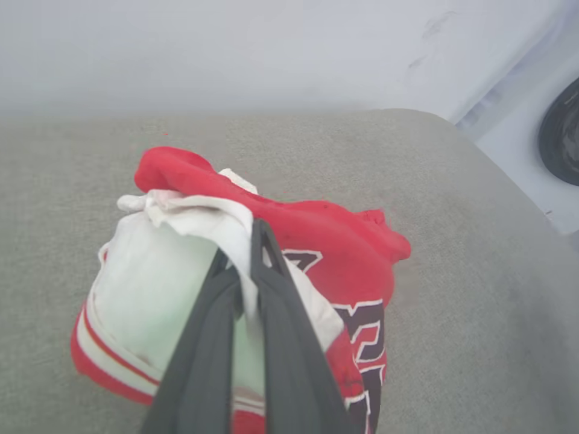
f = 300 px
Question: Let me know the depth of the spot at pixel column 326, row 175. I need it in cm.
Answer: 36.0 centimeters

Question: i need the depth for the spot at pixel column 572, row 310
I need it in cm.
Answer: 40.1 centimeters

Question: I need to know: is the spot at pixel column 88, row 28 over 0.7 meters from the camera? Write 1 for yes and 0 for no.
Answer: 0

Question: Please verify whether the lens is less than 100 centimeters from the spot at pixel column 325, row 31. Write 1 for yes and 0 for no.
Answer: 1

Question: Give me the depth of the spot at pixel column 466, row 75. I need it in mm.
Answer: 809 millimeters

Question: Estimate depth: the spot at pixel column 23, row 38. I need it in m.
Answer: 0.311 meters

